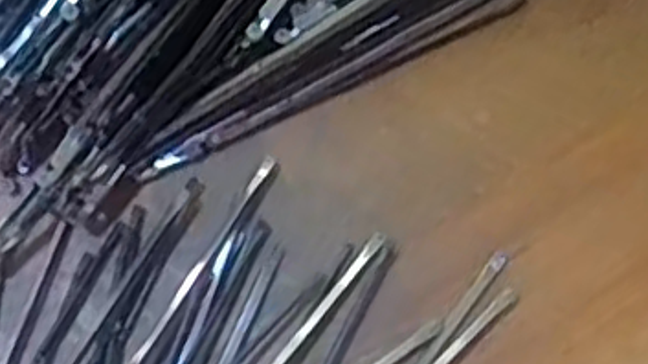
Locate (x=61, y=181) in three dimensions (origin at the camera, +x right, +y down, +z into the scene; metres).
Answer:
(-0.098, 0.000, 0.384)

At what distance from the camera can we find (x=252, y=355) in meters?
0.373

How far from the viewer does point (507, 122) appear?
1.328 ft

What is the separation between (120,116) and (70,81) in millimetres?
23

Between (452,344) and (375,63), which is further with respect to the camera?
(375,63)

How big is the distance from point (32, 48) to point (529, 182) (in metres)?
0.195

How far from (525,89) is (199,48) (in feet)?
0.427

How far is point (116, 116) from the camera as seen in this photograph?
38.9 centimetres

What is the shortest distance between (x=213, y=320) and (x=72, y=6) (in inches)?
5.03

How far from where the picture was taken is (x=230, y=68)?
1.322 ft

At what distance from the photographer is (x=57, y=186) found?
1.261ft

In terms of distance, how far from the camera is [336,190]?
397 millimetres

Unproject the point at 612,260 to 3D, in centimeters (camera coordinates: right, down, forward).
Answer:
(10.8, 2.9, 38.6)

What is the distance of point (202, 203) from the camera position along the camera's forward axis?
395 millimetres

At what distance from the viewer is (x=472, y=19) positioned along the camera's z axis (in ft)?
1.370

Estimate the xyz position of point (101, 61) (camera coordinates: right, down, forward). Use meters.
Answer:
(-0.085, -0.046, 0.393)

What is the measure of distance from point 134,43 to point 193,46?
23mm

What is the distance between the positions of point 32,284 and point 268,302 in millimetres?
89

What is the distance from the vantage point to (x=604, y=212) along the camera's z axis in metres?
0.393
